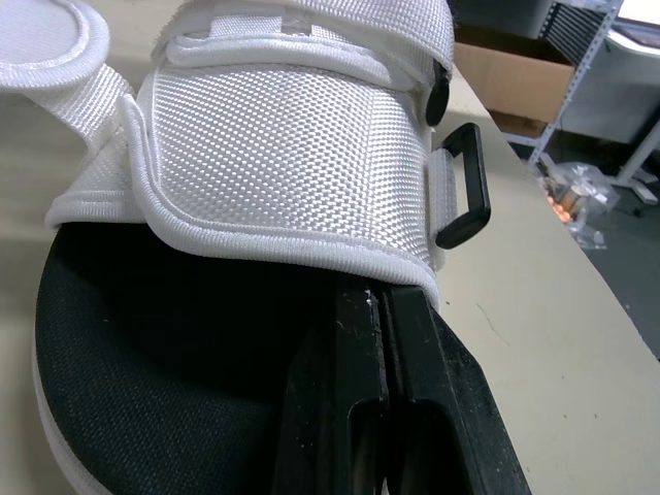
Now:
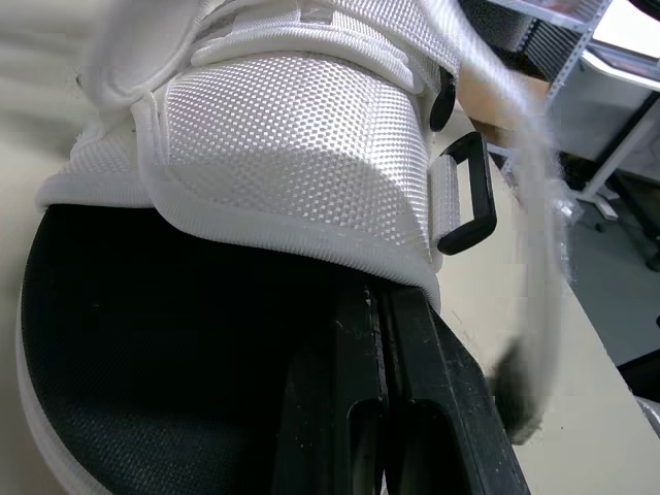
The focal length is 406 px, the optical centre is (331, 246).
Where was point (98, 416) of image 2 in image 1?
moved
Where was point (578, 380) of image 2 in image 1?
[611, 366]
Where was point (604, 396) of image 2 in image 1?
[641, 381]
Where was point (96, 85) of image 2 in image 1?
moved
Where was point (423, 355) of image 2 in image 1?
on the gripper
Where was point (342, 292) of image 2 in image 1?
on the gripper
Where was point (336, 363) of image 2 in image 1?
on the gripper
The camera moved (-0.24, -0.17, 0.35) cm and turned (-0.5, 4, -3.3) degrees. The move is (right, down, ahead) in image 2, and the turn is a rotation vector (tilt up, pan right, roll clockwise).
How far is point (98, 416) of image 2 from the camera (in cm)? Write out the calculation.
Same point in image 1: it moved, so can't triangulate
Depth ≈ 7.5 cm
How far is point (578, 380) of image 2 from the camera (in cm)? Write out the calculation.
Same point in image 1: (611, 366)
Lens distortion: small
Corrected for the turn = (611, 366) rotated by (0.5, -4, 3.3) degrees = (564, 371)
Disparity in x = 564 - 578 = -14 px
Pixels from centre = 564 - 331 = 233 px
Depth = (focal length * move right - pixels from centre * move ahead) / disparity = (406 * (-0.24) - 233 * 0.35) / (-14) = (-97.44 - 81.55) / (-14) = -178.99 / (-14) = 12.8 cm
